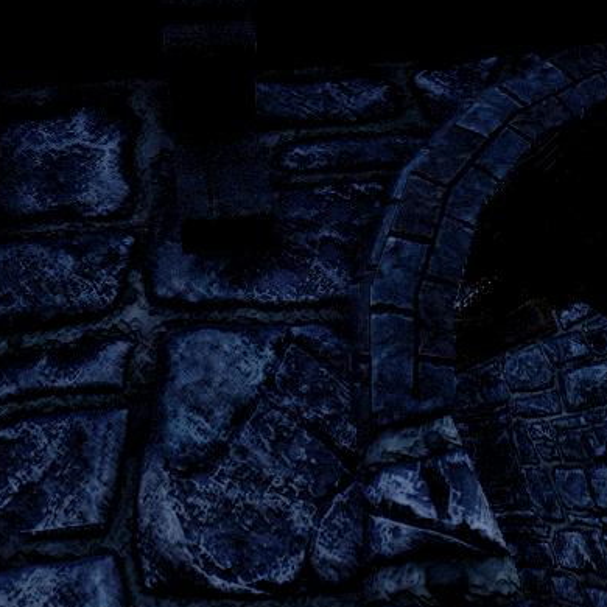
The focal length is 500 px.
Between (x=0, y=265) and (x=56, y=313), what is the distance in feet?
0.92

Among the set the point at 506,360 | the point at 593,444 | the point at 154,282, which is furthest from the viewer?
the point at 506,360

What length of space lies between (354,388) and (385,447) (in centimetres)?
21

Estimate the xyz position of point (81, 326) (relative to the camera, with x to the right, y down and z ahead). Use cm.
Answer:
(-74, 7, 158)

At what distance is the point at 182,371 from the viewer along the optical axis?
1593 millimetres

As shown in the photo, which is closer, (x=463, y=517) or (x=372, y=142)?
(x=463, y=517)

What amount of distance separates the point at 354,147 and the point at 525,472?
340 inches

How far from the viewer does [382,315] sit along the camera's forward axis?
66.7 inches

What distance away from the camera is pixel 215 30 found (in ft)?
5.39

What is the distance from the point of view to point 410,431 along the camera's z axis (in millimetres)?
1574

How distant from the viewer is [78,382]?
152 centimetres

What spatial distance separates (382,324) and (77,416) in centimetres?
101

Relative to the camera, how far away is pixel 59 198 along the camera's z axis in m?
1.72

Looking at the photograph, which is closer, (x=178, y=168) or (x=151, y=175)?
(x=178, y=168)

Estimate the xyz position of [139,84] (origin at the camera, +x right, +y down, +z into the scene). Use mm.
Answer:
(-689, -920, 1951)

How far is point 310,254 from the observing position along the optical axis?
5.95 feet

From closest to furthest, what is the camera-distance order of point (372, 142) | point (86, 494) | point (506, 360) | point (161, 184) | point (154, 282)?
point (86, 494)
point (154, 282)
point (161, 184)
point (372, 142)
point (506, 360)

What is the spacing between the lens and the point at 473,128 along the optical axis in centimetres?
202

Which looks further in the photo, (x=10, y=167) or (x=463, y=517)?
(x=10, y=167)

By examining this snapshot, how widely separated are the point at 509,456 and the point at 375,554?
8.98 metres

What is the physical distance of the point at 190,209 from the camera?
5.18ft

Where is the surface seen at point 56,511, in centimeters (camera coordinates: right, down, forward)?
(-72, 60, 140)

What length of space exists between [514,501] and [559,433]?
1974 mm
